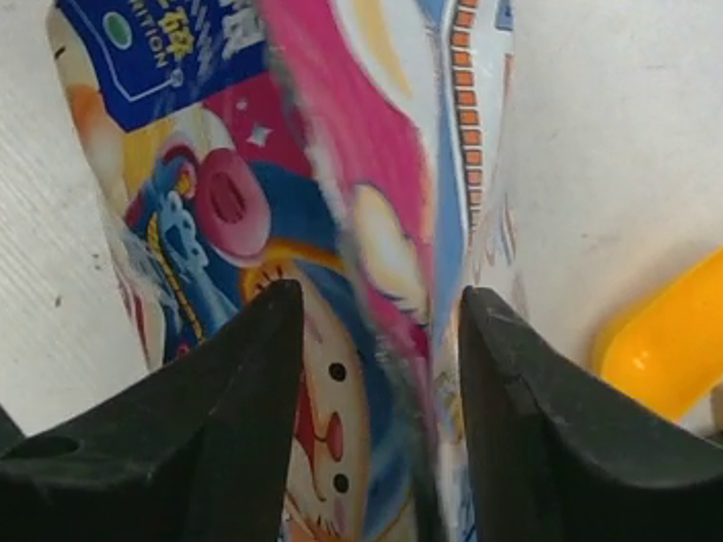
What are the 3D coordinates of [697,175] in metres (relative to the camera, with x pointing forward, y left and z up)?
(0.448, -0.191, 0.054)

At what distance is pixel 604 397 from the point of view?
91 millimetres

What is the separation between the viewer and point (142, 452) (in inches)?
2.90

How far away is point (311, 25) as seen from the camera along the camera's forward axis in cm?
12.3

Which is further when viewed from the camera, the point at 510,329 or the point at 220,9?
the point at 220,9

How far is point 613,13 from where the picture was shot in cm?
42.7

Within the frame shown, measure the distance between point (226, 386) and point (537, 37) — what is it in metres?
0.372

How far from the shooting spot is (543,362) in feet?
0.337

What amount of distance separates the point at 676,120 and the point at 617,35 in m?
0.059

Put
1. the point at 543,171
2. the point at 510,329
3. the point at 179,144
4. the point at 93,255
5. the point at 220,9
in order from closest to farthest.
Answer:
the point at 510,329 → the point at 220,9 → the point at 179,144 → the point at 93,255 → the point at 543,171

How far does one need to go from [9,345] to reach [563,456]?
14.64 inches

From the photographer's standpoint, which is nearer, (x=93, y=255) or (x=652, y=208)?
(x=93, y=255)

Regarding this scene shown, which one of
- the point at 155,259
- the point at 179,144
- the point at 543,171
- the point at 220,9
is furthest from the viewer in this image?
the point at 543,171

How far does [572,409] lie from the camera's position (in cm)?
8.7

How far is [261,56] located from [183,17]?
3.7cm

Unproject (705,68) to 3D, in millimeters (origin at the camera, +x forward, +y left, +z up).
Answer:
(441, -195, 114)

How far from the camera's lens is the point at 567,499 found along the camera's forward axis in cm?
6.6

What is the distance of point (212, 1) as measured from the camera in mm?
197

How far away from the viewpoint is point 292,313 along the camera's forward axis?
13.8 cm

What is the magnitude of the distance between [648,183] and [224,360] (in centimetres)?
38.8

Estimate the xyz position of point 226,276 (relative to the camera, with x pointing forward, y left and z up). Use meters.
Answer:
(0.221, 0.036, -0.001)

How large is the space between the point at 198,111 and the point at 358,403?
88 mm

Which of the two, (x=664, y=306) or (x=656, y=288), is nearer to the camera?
(x=664, y=306)
